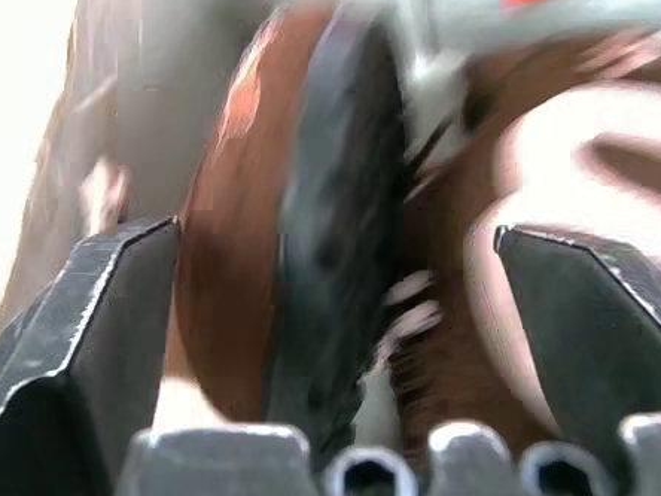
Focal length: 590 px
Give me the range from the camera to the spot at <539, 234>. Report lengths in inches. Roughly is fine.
4 inches

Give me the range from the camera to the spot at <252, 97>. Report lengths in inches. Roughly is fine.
4 inches

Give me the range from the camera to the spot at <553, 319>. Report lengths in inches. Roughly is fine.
4 inches

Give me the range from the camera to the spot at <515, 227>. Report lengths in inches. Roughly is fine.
4 inches

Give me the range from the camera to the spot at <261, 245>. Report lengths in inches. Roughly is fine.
4 inches

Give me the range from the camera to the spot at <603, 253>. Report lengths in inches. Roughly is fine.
3 inches

